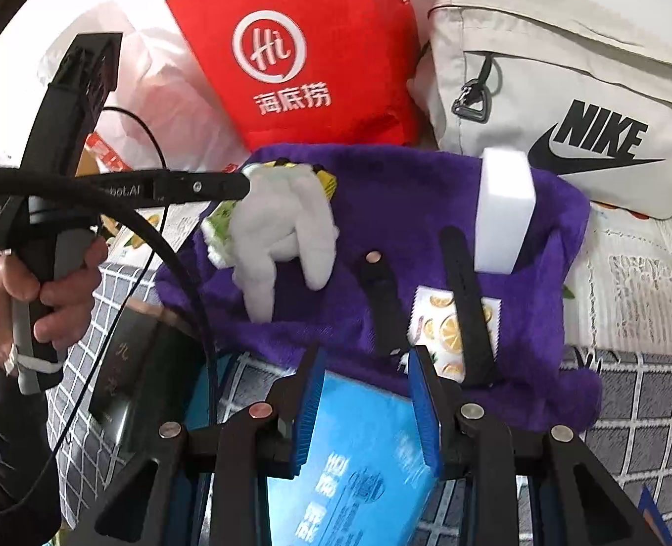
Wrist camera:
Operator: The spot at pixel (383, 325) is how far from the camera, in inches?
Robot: 8.2 in
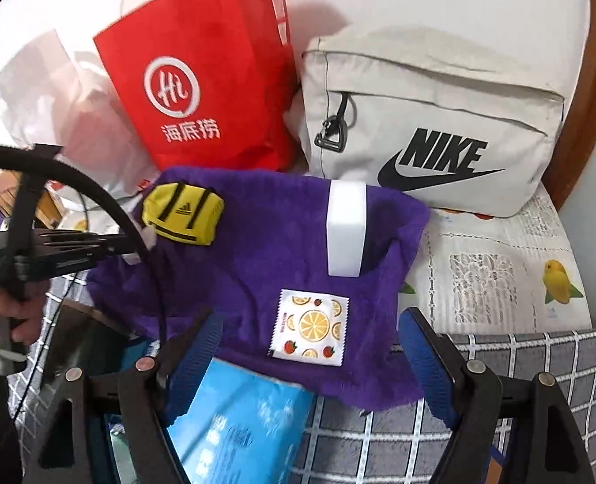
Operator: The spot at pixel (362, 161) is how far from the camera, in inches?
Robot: 10.6 in
